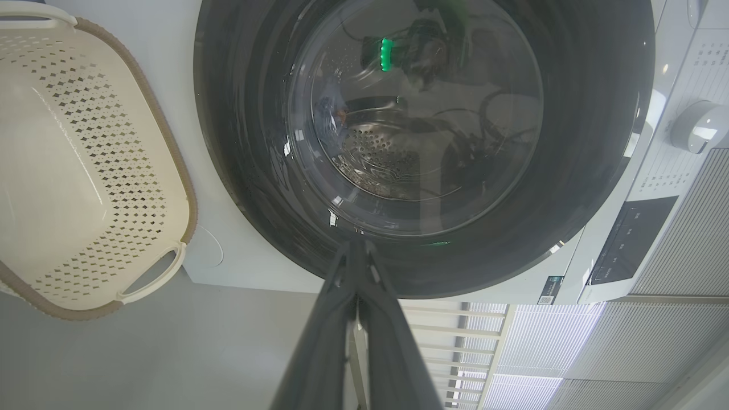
The z-distance from the camera to the point at 197,247 is 48.4 centimeters.
The z-distance from the camera to the point at 86,361 is 35.9 centimeters.
The z-distance from the camera to the point at 224,42 is 27.7 centimeters.
The z-distance from the camera to the point at 206,181 is 40.8 centimeters.
The z-distance from the camera to the point at 428,283 is 39.5 centimeters.
The z-distance from the camera to the point at 667,148 is 30.3 centimeters.
The distance from the camera to the point at 246,96 comes out to 30.5 centimeters.
